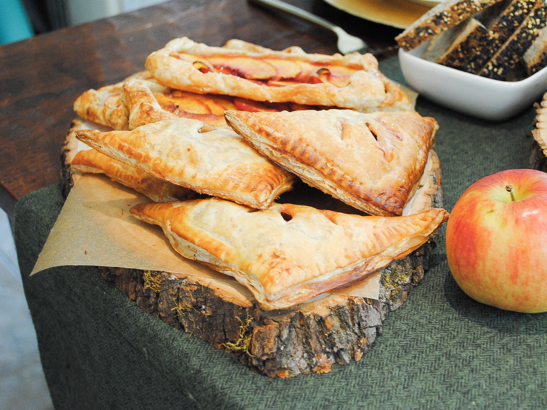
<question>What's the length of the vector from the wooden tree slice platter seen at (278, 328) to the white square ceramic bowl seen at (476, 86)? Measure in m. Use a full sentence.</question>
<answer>The actual distance between the wooden tree slice platter seen at (278, 328) and the white square ceramic bowl seen at (476, 86) is close to 0.262 m.</answer>
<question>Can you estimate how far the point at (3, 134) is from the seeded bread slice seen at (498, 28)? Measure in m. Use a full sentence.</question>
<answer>The actual distance between the seeded bread slice seen at (498, 28) and the point at (3, 134) is close to 0.396 m.</answer>
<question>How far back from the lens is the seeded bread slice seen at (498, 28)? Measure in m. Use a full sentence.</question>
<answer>The seeded bread slice seen at (498, 28) appears at a camera distance of 0.534 m.</answer>
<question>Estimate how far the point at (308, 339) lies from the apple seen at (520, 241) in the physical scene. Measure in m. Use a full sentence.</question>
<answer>The point at (308, 339) lies at a distance from the apple seen at (520, 241) of about 0.127 m.</answer>
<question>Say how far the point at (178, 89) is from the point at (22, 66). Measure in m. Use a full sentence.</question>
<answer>The distance separating the point at (178, 89) and the point at (22, 66) is roughly 0.236 m.</answer>
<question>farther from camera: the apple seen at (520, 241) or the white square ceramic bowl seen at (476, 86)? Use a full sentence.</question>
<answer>Measured from the camera, the farther of the apple seen at (520, 241) and the white square ceramic bowl seen at (476, 86) is the white square ceramic bowl.</answer>
